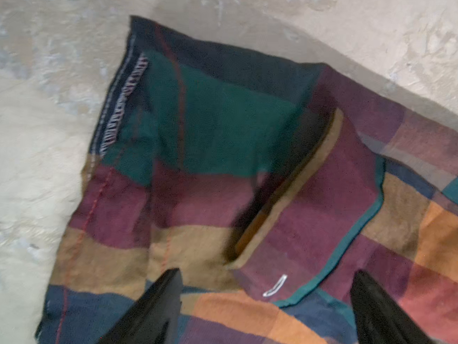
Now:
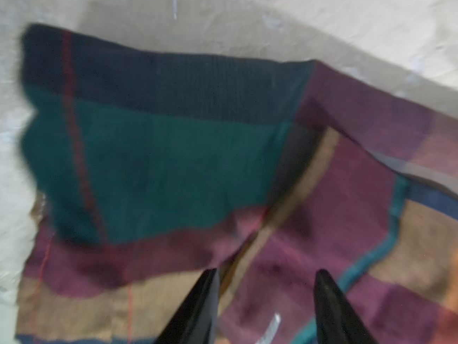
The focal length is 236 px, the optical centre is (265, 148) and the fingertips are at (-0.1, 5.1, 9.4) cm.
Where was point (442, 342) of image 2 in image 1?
[413, 290]
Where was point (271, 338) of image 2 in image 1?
[277, 289]
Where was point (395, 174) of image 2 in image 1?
[378, 153]
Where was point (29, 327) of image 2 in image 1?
[63, 278]
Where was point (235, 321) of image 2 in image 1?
[251, 273]
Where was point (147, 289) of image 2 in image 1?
[181, 238]
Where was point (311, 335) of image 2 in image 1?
[310, 290]
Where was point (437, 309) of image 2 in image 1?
[409, 264]
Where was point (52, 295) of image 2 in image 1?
[94, 244]
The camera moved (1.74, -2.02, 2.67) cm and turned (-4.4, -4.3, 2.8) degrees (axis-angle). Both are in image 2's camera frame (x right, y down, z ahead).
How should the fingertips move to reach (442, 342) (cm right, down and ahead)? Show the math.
In image 1: (413, 290)
Lens distortion: small
Without the rotation = (413, 290) rotated by (4.4, 4.3, -2.8) degrees = (439, 265)
Disparity in y = 265 − 342 = -77 px
Pixels from centre = 265 − 148 = 117 px
Depth = (focal length × move down − pixels from centre × move ahead) ÷ disparity = (236 × (-2.02) − 117 × 2.67) ÷ (-77) = (-476.72 − 312.39) ÷ (-77) = -789.11 ÷ (-77) = 10.2 cm
Right of the camera ≈ 7.7 cm
Down from the camera ≈ 7.8 cm
Offset = (right, down, depth) − fingertips = (7.7, 7.8, 10.2) − (-0.1, 5.1, 9.4) = (7.8, 2.7, 0.8) cm
Between the fingers? no
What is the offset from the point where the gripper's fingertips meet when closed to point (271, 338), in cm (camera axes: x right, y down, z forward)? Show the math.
In image 1: (277, 289)
Lens distortion: small
Without the rotation = (277, 289) rotated by (4.4, 4.3, -2.8) degrees = (300, 265)
Disparity in y = 265 − 338 = -73 px
Pixels from centre = 265 − 148 = 117 px
Depth = (focal length × move down − pixels from centre × move ahead) ÷ disparity = (236 × (-2.02) − 117 × 2.67) ÷ (-73) = (-476.72 − 312.39) ÷ (-73) = -789.11 ÷ (-73) = 10.8 cm
Right of the camera ≈ 0.3 cm
Down from the camera ≈ 8.1 cm
Offset = (right, down, depth) − fingertips = (0.3, 8.1, 10.8) − (-0.1, 5.1, 9.4) = (0.4, 3.0, 1.4) cm
Between the fingers? no
